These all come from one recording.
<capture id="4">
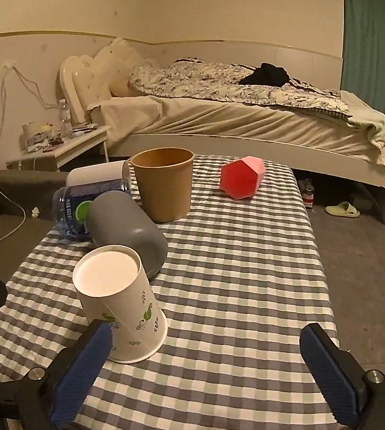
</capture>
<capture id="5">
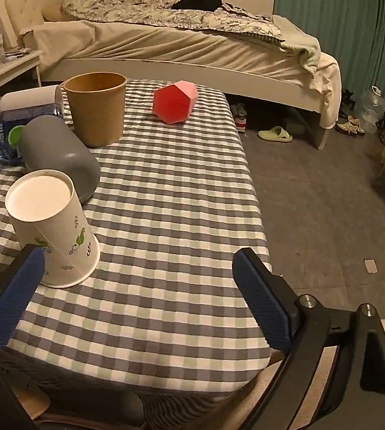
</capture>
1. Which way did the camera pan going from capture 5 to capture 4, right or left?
left
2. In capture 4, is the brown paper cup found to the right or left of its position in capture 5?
right
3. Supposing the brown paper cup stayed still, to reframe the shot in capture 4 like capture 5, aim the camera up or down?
down
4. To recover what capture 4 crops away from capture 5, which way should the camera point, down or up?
down
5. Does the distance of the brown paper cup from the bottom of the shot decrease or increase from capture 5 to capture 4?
decrease
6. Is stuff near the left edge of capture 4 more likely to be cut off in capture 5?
yes
